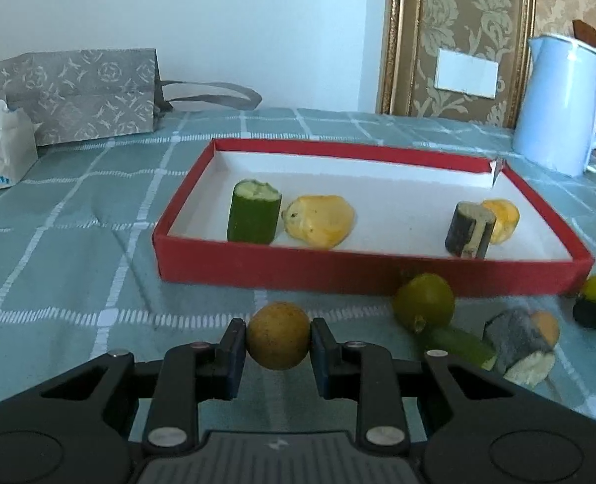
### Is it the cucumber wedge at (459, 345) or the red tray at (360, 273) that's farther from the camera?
That's the red tray.

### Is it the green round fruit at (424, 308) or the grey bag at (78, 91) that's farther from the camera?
That's the grey bag.

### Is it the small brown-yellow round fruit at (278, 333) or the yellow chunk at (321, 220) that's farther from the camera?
That's the yellow chunk.

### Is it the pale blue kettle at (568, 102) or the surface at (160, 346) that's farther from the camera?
That's the pale blue kettle at (568, 102).

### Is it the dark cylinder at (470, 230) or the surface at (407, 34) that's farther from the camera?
That's the surface at (407, 34).

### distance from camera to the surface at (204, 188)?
It's 31.5 cm away.

